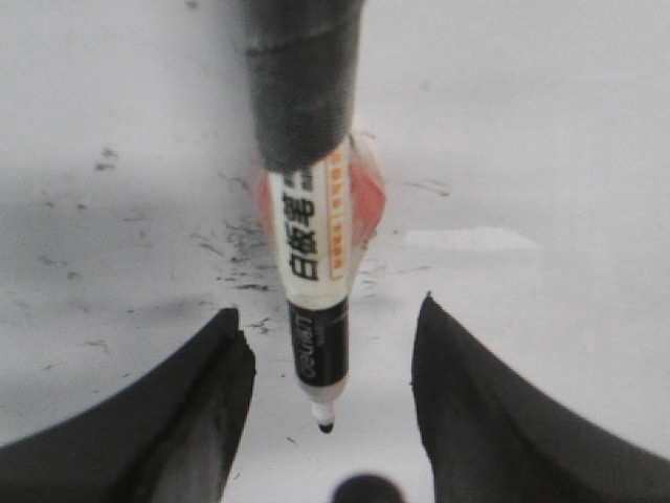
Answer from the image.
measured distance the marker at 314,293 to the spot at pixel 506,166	5.4 cm
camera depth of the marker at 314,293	11.1 cm
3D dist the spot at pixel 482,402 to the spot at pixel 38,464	6.2 cm
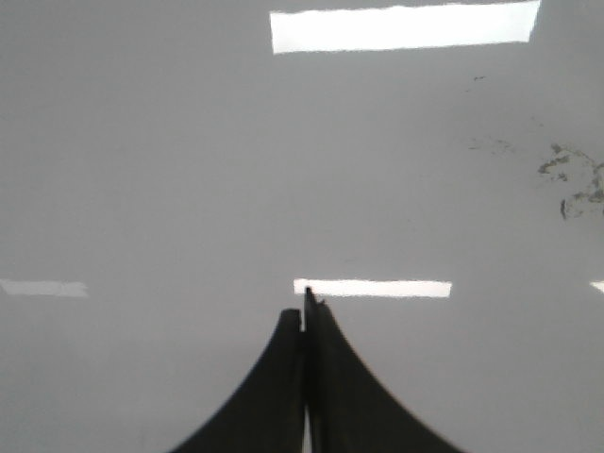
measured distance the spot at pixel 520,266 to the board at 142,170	29.4 cm
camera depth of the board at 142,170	37.1 cm
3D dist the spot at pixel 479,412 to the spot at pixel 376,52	27.7 cm
